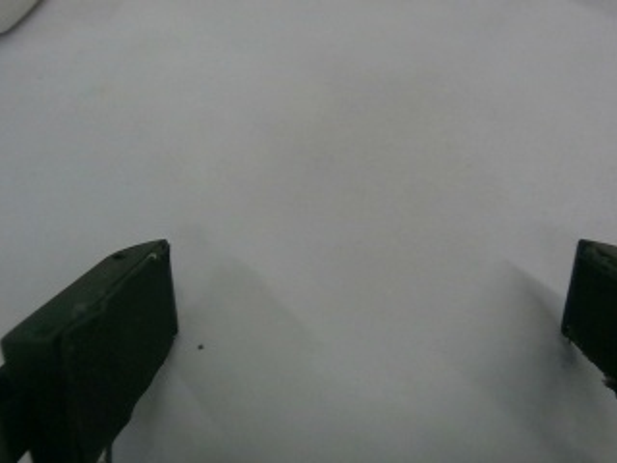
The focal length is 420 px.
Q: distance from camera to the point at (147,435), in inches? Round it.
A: Approximately 4 in.
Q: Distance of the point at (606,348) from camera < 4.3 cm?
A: No.
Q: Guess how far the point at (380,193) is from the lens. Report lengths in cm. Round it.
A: Approximately 11 cm.
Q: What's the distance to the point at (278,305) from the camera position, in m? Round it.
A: Approximately 0.10 m.
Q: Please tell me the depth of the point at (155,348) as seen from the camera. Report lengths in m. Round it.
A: Approximately 0.08 m.
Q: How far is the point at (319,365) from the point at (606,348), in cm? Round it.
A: Approximately 6 cm.
